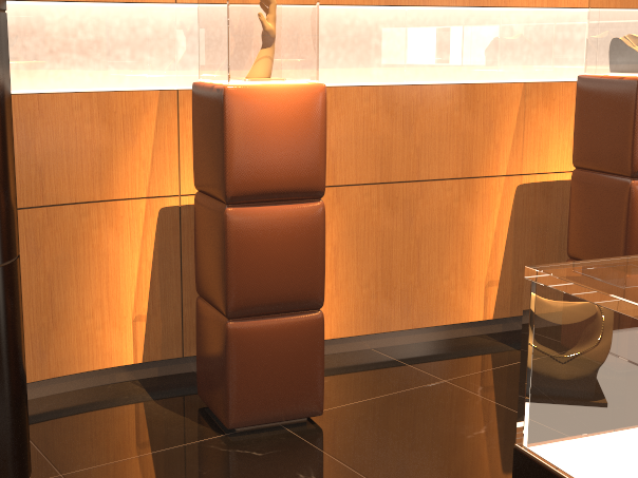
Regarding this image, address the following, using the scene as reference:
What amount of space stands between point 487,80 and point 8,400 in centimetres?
314

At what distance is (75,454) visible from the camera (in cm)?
382

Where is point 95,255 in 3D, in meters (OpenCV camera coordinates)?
(-1.06, 0.08, 4.40)

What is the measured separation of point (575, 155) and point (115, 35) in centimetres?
245

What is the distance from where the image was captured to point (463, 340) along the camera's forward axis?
5412mm

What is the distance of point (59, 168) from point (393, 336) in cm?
210

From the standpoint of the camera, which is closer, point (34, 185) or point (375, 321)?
point (34, 185)

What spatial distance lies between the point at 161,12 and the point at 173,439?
1.96 meters

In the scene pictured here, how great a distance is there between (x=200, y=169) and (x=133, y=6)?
2.88ft

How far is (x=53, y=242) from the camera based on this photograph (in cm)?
428

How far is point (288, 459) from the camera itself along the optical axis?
150 inches

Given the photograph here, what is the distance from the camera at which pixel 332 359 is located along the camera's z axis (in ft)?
16.6

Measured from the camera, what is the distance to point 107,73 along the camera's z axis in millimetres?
4283

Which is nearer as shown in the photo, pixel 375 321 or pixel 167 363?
pixel 167 363

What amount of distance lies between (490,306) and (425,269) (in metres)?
0.51

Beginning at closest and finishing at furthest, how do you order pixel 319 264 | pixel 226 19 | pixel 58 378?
1. pixel 226 19
2. pixel 319 264
3. pixel 58 378

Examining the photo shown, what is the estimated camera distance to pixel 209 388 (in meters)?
4.17

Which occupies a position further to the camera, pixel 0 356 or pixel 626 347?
pixel 0 356

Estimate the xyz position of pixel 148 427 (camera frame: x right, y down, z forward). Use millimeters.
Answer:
(-752, 834, 4099)

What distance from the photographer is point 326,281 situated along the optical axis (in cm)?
497

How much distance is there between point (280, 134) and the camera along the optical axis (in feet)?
12.6

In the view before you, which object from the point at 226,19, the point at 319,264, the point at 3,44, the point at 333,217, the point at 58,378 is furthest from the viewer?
the point at 333,217

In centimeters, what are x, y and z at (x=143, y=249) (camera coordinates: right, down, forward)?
(-86, 5, 452)
